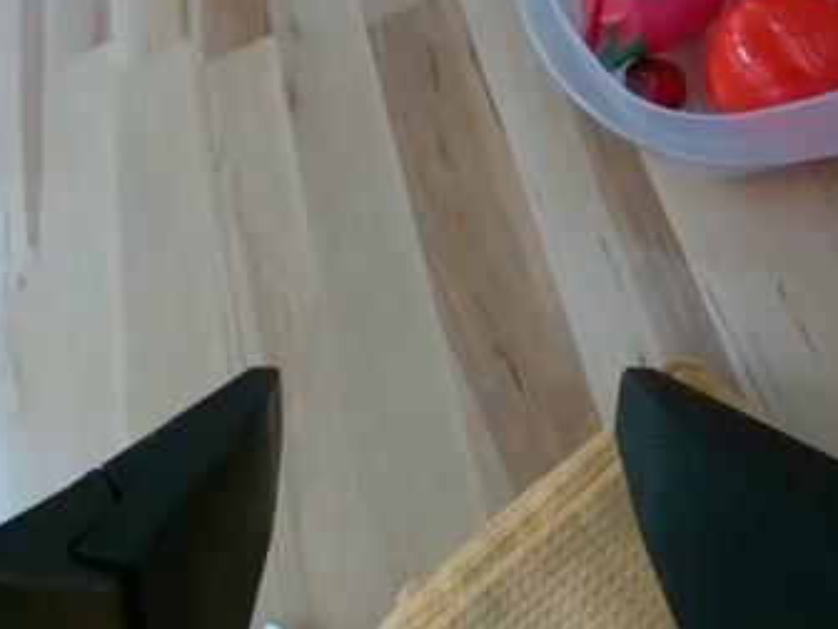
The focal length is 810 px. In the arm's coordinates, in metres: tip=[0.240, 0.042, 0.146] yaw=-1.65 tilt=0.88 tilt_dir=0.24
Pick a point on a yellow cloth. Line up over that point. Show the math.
Yellow cloth: pixel (532, 627)
Where the gripper would land: (598, 541)
Gap right in the image ≈ -0.021 m
Gap up in the image ≈ -0.020 m
Image right, in the arm's axes = (cos(yaw), sin(yaw)) = (cos(-1.65), sin(-1.65)) = (-0.079, -0.997)
Image up, in the arm's axes = (-sin(yaw), cos(yaw)) = (0.997, -0.079)
Move = gap right × image right + gap up × image up = -0.021 × (-0.079, -0.997) + (-0.020) × (0.997, -0.079) = (-0.018, 0.023) m
Goal = tip + move = (0.240, 0.042) + (-0.018, 0.023) = (0.222, 0.065) m
Length of the move = √((-0.018)² + 0.023²) = 0.029 m
Already lined up (within 0.02 m)? 0.029 ≥ 0.02, so no
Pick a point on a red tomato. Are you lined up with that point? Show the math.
Red tomato: pixel (799, 41)
Where the gripper would land: (598, 541)
Gap right in the image ≈ 0.079 m
Gap up in the image ≈ 0.146 m
Image right, in the arm's axes = (cos(yaw), sin(yaw)) = (cos(-1.65), sin(-1.65)) = (-0.079, -0.997)
Image up, in the arm's axes = (-sin(yaw), cos(yaw)) = (0.997, -0.079)
Move = gap right × image right + gap up × image up = 0.079 × (-0.079, -0.997) + 0.146 × (0.997, -0.079) = (0.139, -0.090) m
Goal = tip + move = (0.240, 0.042) + (0.139, -0.090) = (0.379, -0.048) m
Length of the move = √(0.139² + (-0.090)²) = 0.166 m
Lined up (within 0.02 m)? 0.166 ≥ 0.02, so no
